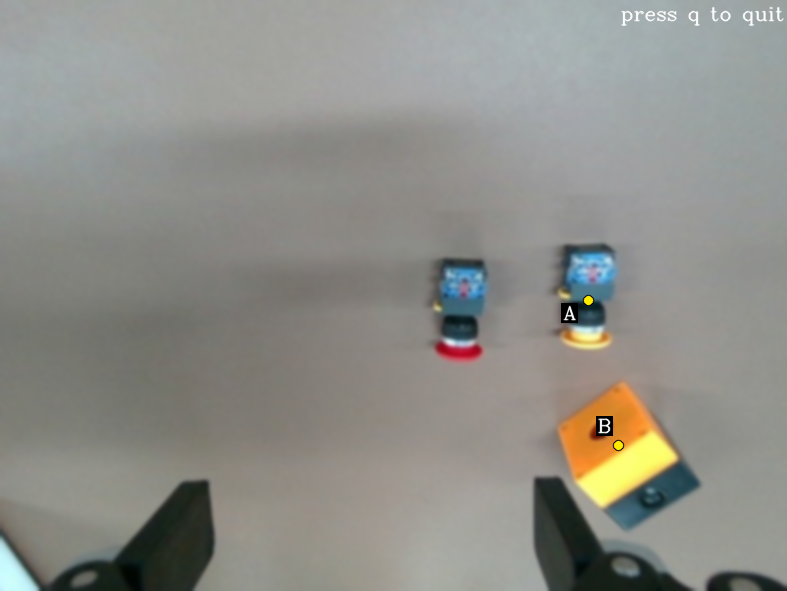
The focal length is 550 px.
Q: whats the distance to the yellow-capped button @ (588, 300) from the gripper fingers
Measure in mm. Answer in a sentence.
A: The yellow-capped button @ (588, 300) is located 293 millimeters from the end effector's fingertips.
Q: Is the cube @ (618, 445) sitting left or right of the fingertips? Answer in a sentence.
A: To reach the cube @ (618, 445), the hand has to go right.
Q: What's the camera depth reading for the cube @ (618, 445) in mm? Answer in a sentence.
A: The cube @ (618, 445) is at a depth of 409 millimeters.
